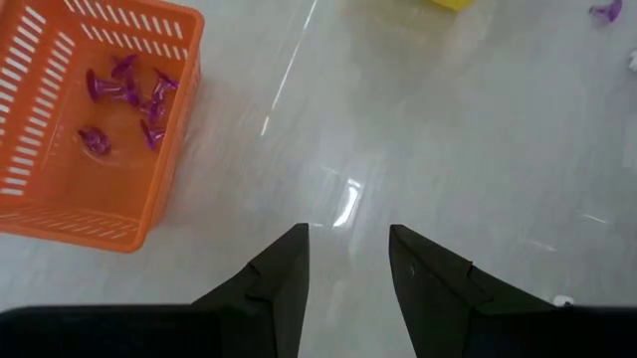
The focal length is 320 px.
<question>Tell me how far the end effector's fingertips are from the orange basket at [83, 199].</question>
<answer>The gap is 21.4 cm.</answer>
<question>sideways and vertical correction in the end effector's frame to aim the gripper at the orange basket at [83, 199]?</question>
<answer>The gripper should go 17.9 cm to the left and 3.3 cm down.</answer>
